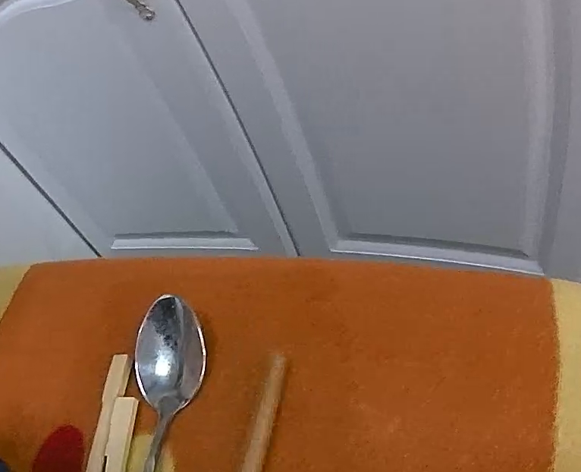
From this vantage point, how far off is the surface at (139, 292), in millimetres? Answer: about 196 mm
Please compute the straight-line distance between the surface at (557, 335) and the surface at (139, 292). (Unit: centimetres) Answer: about 17 cm
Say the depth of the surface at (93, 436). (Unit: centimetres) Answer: about 15 cm
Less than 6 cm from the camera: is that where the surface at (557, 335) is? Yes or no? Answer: no
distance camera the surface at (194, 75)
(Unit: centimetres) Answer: about 54 cm
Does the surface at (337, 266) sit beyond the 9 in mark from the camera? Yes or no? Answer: no
